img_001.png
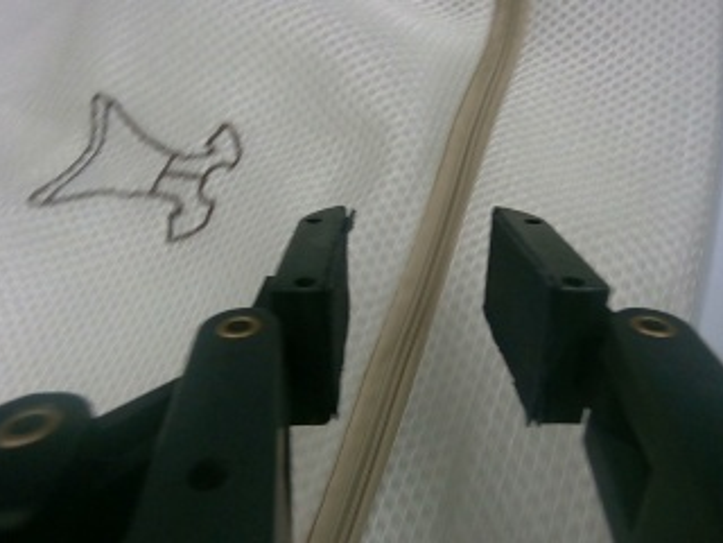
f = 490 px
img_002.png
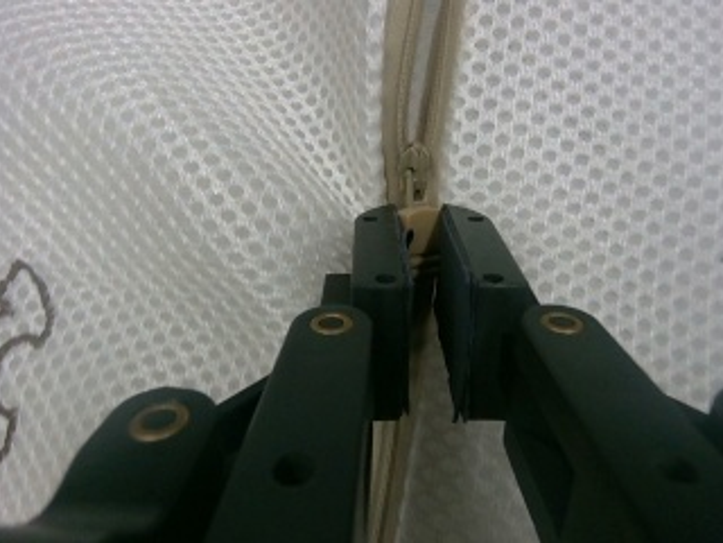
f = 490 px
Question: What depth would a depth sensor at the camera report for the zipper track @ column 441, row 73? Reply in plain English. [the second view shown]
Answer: Roughly 108 millimetres.

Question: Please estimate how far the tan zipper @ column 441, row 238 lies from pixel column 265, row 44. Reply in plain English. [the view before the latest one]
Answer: It comes to 107 millimetres.

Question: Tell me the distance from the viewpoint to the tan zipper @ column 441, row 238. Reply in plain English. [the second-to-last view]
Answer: 154 millimetres.

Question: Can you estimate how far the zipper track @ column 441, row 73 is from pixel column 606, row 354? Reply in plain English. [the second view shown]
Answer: Somewhere around 73 millimetres.

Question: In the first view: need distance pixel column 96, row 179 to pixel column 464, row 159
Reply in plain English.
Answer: I'd say 140 millimetres.

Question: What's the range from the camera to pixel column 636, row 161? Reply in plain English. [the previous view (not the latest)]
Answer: About 161 millimetres from the camera.

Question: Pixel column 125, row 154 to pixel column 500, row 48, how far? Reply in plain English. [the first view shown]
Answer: approx 153 millimetres

